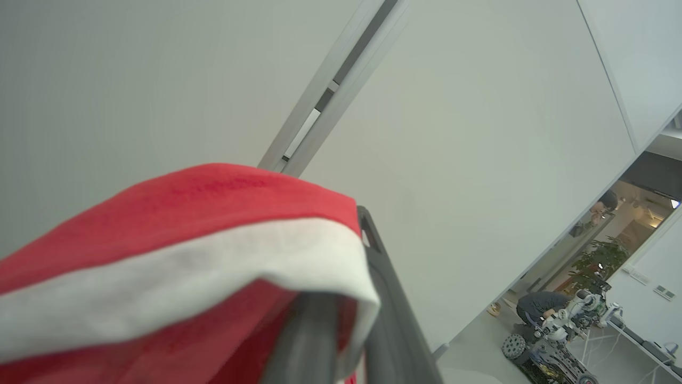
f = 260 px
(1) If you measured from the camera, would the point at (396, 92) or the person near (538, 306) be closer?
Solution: the point at (396, 92)
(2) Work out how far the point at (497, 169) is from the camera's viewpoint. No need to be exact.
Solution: 0.70 m
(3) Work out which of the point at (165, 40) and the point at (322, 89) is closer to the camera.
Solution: the point at (165, 40)
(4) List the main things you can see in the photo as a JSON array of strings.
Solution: ["red and white cloth", "dark gripper", "pale wall panels", "person bending over", "wheeled robotic equipment", "green plant"]
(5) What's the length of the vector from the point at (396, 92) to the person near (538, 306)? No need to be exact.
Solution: 2.61 m
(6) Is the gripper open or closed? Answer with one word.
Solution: Closed
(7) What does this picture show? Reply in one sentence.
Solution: A red and white piece of cloth is at the dark gripper in front of pale wall panels, with a room containing robotic equipment visible in the background at the right.
